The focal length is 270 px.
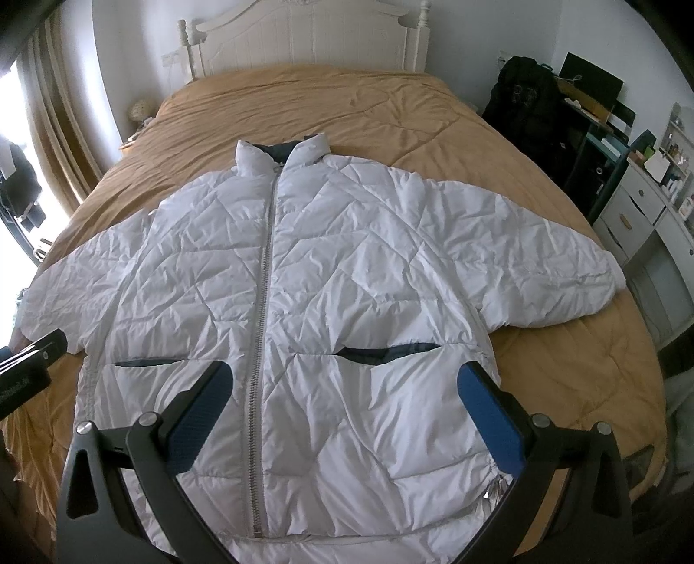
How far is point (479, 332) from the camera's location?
0.880ft

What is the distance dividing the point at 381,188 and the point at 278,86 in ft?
3.624

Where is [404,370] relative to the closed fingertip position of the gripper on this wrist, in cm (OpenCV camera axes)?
(6.2, 4.9, 13.1)

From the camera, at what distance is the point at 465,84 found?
1409mm

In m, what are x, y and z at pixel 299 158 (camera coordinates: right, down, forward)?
(-0.088, -0.262, 0.498)

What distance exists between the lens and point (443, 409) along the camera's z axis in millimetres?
221

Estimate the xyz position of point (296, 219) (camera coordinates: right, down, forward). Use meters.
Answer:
(-0.073, -0.104, 0.404)

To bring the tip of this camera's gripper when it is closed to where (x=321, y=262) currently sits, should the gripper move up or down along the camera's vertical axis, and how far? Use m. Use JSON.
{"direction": "up", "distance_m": 0.069}

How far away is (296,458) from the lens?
0.228 m

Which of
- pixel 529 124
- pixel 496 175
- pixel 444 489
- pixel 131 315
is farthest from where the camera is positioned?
pixel 529 124

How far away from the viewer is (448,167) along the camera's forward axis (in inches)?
21.04

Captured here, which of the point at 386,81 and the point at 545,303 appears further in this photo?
the point at 386,81

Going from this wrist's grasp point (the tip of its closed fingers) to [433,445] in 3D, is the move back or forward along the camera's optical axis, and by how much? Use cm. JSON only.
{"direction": "forward", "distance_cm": 7.7}

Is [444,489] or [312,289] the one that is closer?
[444,489]

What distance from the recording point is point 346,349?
0.945 ft

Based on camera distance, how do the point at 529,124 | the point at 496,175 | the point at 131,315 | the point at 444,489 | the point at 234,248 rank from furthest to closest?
1. the point at 529,124
2. the point at 496,175
3. the point at 234,248
4. the point at 131,315
5. the point at 444,489

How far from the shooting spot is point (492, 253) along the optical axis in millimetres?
351

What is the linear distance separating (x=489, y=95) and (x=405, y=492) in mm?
2371

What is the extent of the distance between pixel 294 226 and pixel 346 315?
6.98 inches

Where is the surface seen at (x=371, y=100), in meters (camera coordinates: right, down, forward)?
(0.112, -0.731, 0.861)

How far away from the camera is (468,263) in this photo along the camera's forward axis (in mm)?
338

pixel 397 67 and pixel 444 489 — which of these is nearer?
pixel 444 489

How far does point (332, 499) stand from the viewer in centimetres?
20.0

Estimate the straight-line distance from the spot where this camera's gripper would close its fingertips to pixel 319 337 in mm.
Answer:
163

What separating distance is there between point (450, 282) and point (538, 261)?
19.6 cm

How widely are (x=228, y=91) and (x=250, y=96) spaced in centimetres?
21.5

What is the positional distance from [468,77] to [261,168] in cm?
190.5
